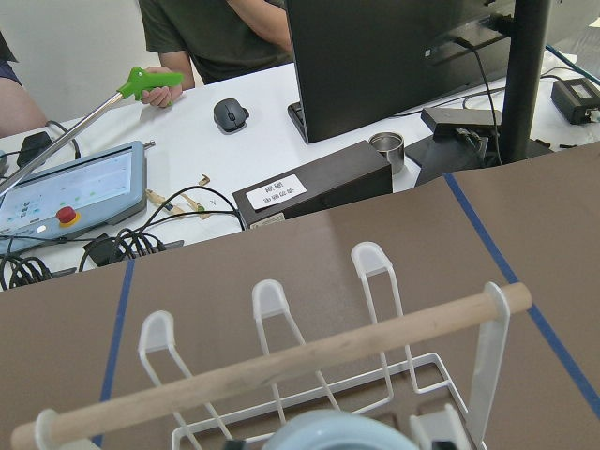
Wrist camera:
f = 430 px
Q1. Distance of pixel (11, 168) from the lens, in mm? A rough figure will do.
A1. 960

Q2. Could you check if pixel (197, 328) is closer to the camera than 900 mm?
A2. yes

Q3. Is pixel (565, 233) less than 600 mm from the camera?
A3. yes

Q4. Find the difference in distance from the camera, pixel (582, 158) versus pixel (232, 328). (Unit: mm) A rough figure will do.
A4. 79

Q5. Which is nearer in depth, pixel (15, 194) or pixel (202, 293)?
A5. pixel (202, 293)

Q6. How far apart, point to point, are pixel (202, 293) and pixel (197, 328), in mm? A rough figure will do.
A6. 44

